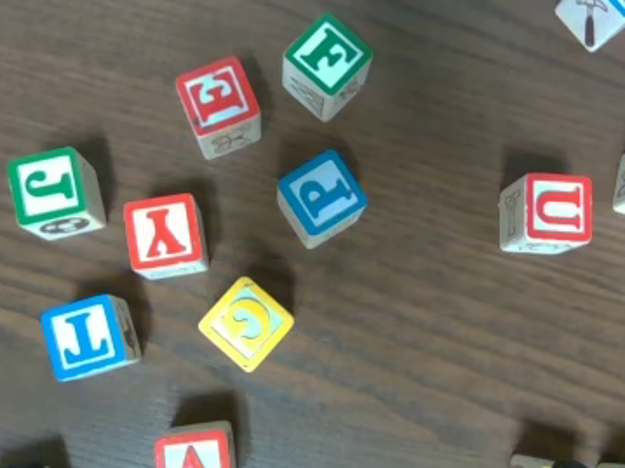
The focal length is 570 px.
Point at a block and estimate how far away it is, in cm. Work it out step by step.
Location: (328, 58)
Edges: (296, 97), (357, 37)
Size in pixels = √((357 − 296)² + (97 − 37)²) = 86 px
Physical size ≈ 3.8 cm
Distance = focal length × physical size / size in pixels = 570 × 3.8 / 86 = 25.2 cm
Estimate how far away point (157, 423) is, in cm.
26.3
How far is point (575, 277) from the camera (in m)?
0.276
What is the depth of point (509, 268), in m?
0.275
